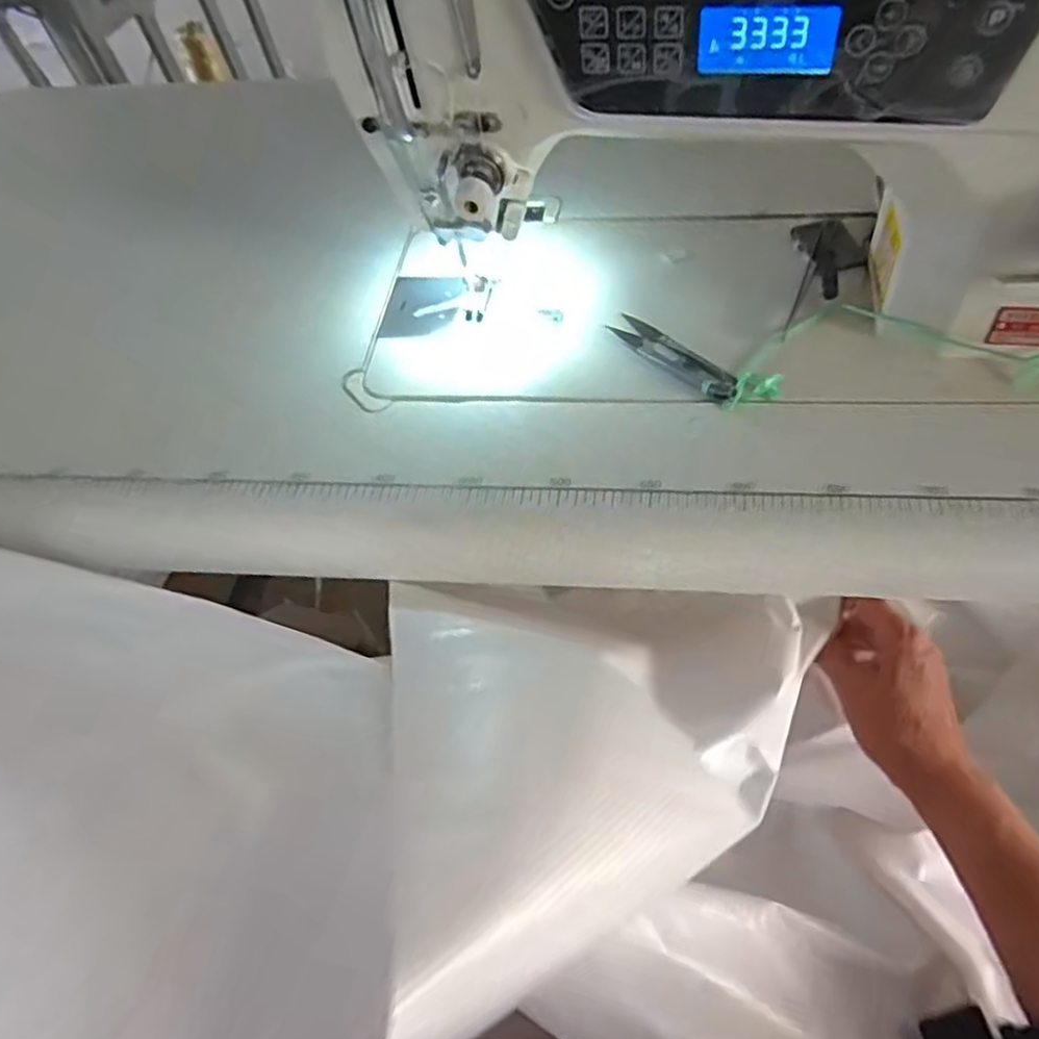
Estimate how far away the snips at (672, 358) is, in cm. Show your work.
Edges: (609, 326), (731, 399)
Physical span ~ 8.7 cm
Apparent span = sqrt((731 - 609)**2 + (399 - 326)**2) = 142 px
Focal length ~ 750 px
Depth = focal length * physical span / apparent span = 750 * 8.7 / 142 = 46.0 cm
